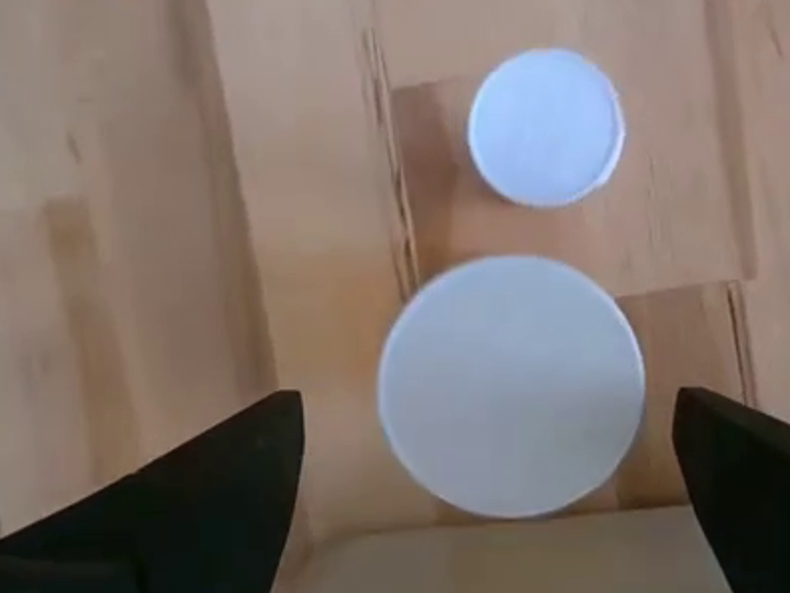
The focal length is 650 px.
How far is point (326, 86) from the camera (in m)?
0.169
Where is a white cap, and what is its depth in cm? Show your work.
Pixel: (545, 120)
Edge pixels: (467, 128), (623, 128)
Span in the image = 623 - 467 = 156 px
Physical span ~ 2.5 cm
Depth = focal length * physical span / span in the image = 650 * 2.5 / 156 = 10.4 cm
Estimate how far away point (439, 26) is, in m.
0.165
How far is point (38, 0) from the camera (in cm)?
17.1
